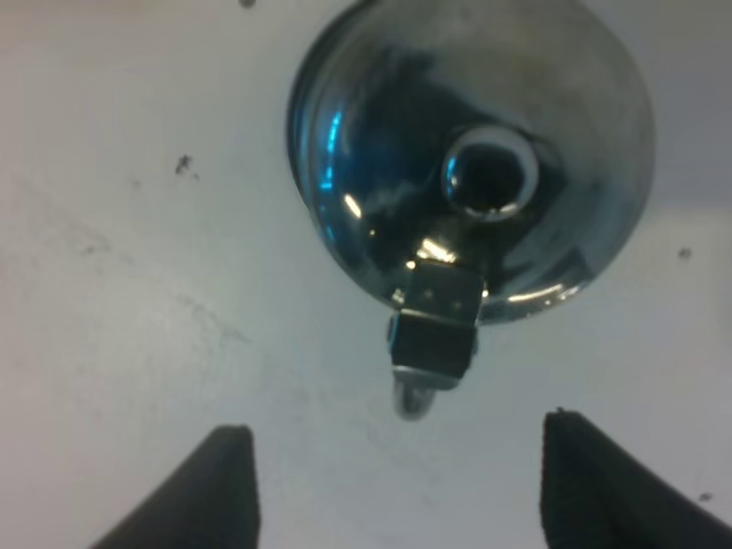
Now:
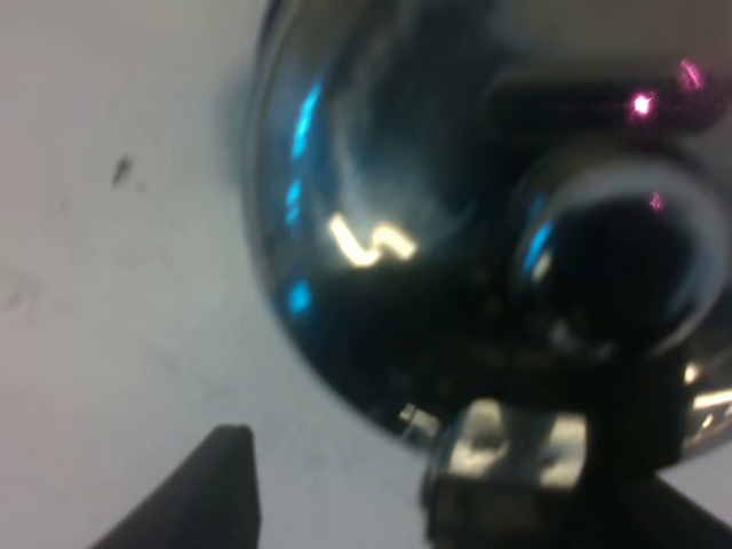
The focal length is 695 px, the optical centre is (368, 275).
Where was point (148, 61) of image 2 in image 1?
[213, 88]
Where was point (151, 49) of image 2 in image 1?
[217, 80]
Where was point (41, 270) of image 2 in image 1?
[110, 233]
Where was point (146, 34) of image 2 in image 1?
[215, 69]
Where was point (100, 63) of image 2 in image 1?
[178, 86]
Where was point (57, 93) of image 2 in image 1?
[144, 104]
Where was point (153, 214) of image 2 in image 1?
[202, 198]
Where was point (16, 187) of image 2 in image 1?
[102, 169]
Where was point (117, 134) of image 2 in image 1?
[183, 137]
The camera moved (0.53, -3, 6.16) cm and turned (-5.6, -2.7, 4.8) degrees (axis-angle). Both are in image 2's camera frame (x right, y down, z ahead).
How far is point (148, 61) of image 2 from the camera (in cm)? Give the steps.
Same point in image 1: (213, 88)
Lens distortion: small
Without the rotation = (213, 88) rotated by (5.6, 2.7, -4.8) degrees = (225, 28)
Shift in x = 225 - 148 = 77 px
Pixels from centre = 225 - 368 = -143 px
Depth = (focal length × move right - pixels from centre × move ahead) / shift = (695 × 0.53 - (-143) × 6.16) / 77 = (368.35 - (-880.88)) / 77 = 1249.23 / 77 = 16.2 cm
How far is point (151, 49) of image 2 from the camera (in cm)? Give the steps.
Same point in image 1: (217, 80)
Lens distortion: small
Without the rotation = (217, 80) rotated by (5.6, 2.7, -4.8) degrees = (228, 19)
Shift in x = 228 - 151 = 77 px
Pixels from centre = 228 - 368 = -140 px
Depth = (focal length × move right - pixels from centre × move ahead) / shift = (695 × 0.53 - (-140) × 6.16) / 77 = (368.35 - (-862.4)) / 77 = 1230.75 / 77 = 16.0 cm
